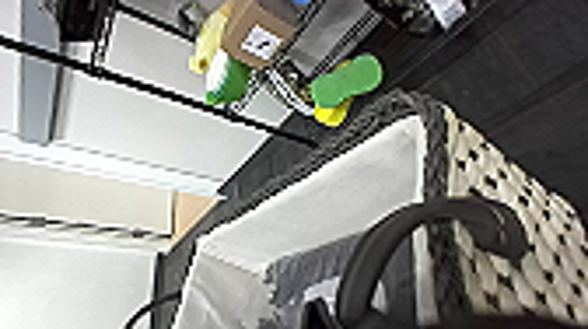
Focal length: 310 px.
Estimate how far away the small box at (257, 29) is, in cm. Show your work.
Real size ≈ 15.1 cm
Endpoints: (229, 18), (288, 41)
Size in the image = √((288 − 229)² + (41 − 18)²) = 63 px
Distance = focal length × real size / size in the image = 310 × 15.1 / 63 = 74.3 cm
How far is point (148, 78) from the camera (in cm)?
134.0
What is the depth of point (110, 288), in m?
2.732
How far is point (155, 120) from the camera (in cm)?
156.5
